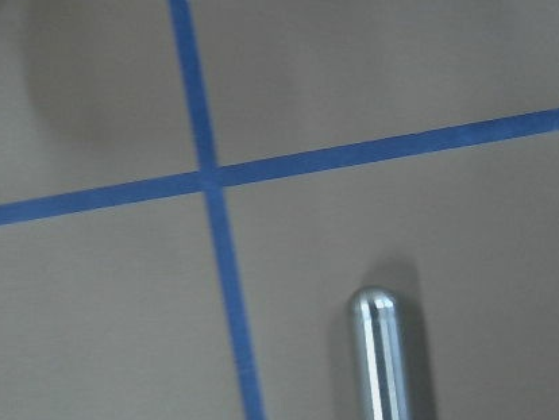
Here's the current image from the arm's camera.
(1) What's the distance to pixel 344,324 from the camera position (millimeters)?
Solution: Close to 338 millimetres.
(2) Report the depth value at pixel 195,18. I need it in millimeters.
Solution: The depth is 341 millimetres.
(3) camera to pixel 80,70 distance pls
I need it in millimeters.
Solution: Approximately 349 millimetres.
